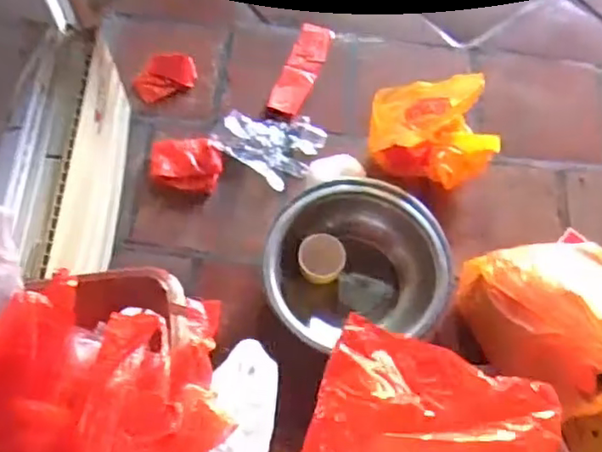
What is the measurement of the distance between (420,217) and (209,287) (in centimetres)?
44.8

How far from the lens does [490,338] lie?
1.123 m

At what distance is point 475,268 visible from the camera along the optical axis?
1.175 m

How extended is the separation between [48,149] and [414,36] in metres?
0.916

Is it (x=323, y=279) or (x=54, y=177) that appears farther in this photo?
(x=323, y=279)

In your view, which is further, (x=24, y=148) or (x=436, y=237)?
(x=436, y=237)

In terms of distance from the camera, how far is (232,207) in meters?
1.298

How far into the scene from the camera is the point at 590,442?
44.20 inches

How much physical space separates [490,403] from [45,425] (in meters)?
0.510

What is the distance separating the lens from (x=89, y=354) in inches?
27.48

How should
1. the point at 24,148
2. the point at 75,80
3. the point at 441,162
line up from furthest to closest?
the point at 441,162
the point at 75,80
the point at 24,148

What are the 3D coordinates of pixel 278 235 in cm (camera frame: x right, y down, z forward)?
(-4.4, 1.9, 116.6)

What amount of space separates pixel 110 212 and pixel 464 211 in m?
0.751

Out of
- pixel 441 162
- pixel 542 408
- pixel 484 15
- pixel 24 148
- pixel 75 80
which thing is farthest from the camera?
pixel 484 15

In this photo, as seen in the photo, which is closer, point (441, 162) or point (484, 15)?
point (441, 162)

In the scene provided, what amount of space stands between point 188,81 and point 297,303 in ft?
1.992

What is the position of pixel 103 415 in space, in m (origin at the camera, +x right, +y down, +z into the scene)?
(-0.204, 0.195, 0.633)

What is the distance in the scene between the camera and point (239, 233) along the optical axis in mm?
1283

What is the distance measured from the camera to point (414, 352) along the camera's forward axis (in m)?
0.346

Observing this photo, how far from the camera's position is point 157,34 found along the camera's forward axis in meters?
1.537

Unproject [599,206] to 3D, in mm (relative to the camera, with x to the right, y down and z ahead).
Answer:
(695, -46, 1398)

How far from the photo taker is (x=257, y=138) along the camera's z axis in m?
1.373

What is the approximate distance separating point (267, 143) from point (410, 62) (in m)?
0.448
